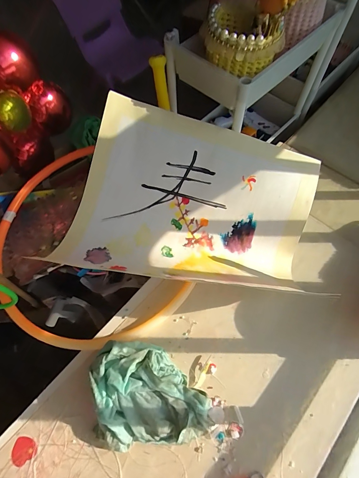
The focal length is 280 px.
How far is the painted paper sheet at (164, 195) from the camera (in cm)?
44.8
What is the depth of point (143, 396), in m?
0.351
